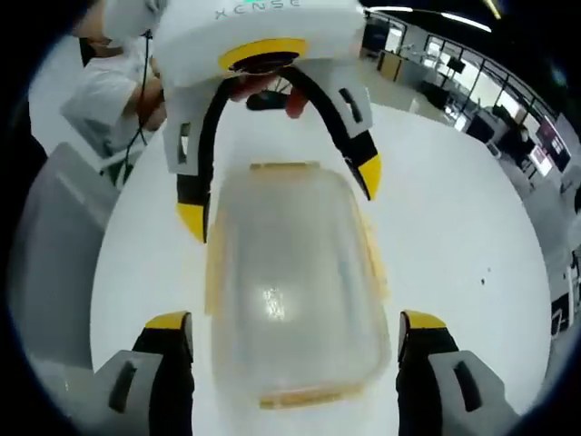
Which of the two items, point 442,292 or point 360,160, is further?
point 442,292

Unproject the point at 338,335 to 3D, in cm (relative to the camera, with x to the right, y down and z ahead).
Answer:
(4.2, 10.6, 15.5)

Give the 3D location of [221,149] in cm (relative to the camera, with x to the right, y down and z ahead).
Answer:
(-11.7, -12.1, 28.5)

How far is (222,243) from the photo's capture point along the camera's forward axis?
199 mm

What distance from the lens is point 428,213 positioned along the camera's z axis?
0.239 meters

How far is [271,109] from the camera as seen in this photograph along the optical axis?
1.193 feet

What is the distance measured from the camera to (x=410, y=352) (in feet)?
0.198

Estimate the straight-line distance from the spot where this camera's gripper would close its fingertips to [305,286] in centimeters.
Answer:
5.3

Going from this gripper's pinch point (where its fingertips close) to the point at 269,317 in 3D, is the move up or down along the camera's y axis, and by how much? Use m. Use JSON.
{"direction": "down", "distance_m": 0.032}

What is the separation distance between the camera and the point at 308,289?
0.179 metres

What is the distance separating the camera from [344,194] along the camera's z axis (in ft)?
0.804

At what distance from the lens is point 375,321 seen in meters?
0.164

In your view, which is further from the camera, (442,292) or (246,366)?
(442,292)

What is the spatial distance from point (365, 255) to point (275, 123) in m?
0.285

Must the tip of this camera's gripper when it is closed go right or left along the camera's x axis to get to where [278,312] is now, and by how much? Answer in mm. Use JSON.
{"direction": "left", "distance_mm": 25}

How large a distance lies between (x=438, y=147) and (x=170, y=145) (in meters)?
0.535

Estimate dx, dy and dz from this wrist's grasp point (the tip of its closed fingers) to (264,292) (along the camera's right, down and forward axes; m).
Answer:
(-0.039, 0.011, 0.047)

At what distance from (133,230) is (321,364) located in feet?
0.927

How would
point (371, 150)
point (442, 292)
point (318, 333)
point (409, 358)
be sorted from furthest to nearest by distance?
point (442, 292) > point (318, 333) > point (371, 150) > point (409, 358)

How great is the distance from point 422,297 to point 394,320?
0.049 meters

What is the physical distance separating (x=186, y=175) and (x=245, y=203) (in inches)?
4.69

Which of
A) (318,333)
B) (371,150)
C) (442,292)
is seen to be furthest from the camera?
(442,292)

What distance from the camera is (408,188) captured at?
26.3cm

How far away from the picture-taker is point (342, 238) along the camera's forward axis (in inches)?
8.34

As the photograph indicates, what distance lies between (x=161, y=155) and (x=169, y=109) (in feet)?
0.892

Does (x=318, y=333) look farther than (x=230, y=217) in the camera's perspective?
No

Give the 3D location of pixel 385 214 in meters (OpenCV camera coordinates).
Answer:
(0.121, -0.011, 0.232)
